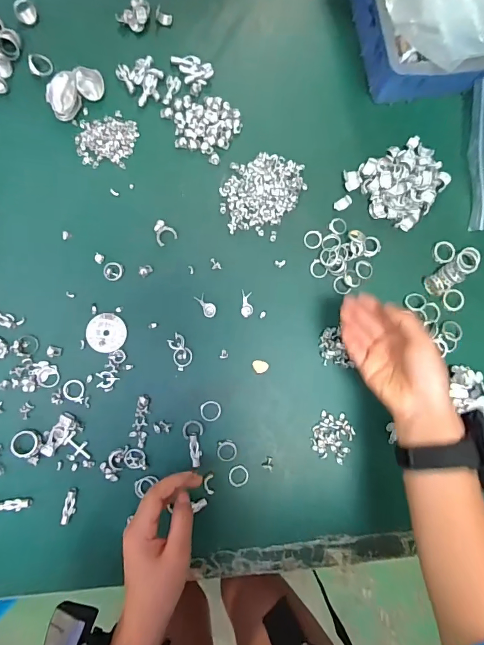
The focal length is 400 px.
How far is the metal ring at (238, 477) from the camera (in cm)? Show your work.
Endpoints: (238, 464), (238, 488)
Real span ≈ 2.5 cm
Span in the image = 488 - 464 = 24 px
Depth = focal length · real span / span in the image = 400 · 2.5 / 24 = 41.7 cm
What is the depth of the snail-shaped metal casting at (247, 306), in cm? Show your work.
Endpoints: (248, 293), (246, 318)
Real span ≈ 2.9 cm
Span in the image = √((248 - 246)² + (318 - 293)²) = 25 px
Depth = focal length · real span / span in the image = 400 · 2.9 / 25 = 46.4 cm
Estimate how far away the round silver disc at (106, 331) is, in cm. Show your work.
Endpoints: (85, 333), (127, 333)
Real span ≈ 4.6 cm
Span in the image = 127 - 85 = 42 px
Depth = focal length · real span / span in the image = 400 · 4.6 / 42 = 43.8 cm
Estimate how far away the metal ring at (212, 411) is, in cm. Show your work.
Endpoints: (199, 411), (221, 411)
Real span ≈ 2.4 cm
Span in the image = 221 - 199 = 22 px
Depth = focal length · real span / span in the image = 400 · 2.4 / 22 = 43.6 cm
